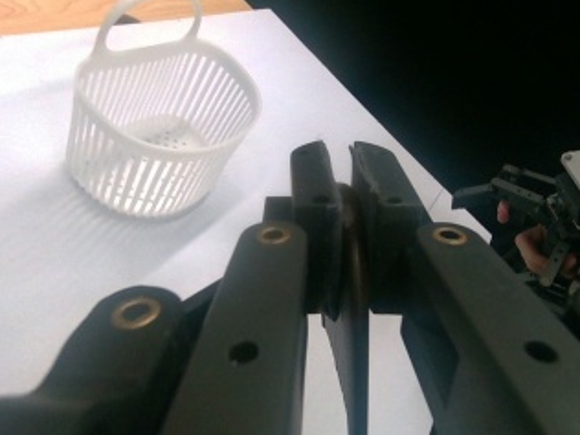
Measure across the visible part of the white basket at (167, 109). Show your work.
Physical span ≈ 14.8 cm
Edge pixels: (97, 200), (199, 40)
Span in the image = √((199 - 97)² + (200 - 40)²) = 190 px
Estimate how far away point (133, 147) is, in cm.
24.0
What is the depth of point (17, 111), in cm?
30.4
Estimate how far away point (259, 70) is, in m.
0.517
